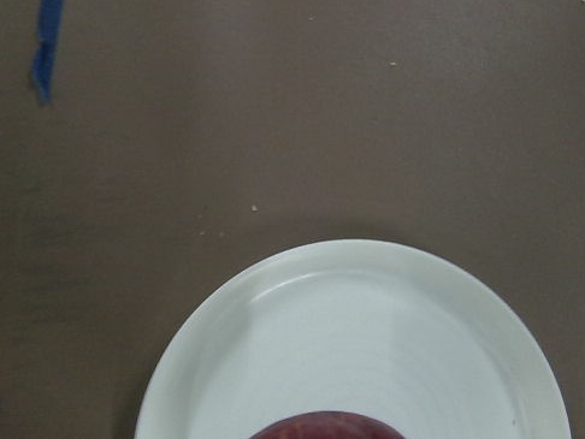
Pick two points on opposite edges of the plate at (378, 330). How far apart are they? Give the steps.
Real span ≈ 17.8 cm
Edges: (152, 376), (554, 376)
Span in the image = 554 − 152 = 402 px
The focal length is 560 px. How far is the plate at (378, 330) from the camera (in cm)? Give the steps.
Depth = focal length × real span / span in the image = 560 × 17.8 / 402 = 24.8 cm
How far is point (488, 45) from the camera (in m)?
0.289
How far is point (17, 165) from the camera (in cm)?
24.7
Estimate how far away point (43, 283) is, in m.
0.241
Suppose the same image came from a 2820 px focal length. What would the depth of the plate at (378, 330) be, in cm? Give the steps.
Depth = focal length × real span / span in the image = 2820 × 17.8 / 402 = 124.9 cm
